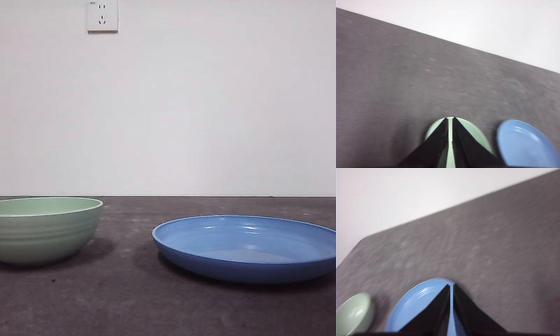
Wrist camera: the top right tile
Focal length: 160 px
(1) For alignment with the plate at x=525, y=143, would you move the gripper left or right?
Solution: right
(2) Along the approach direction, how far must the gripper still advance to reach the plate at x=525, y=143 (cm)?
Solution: about 26.0 cm
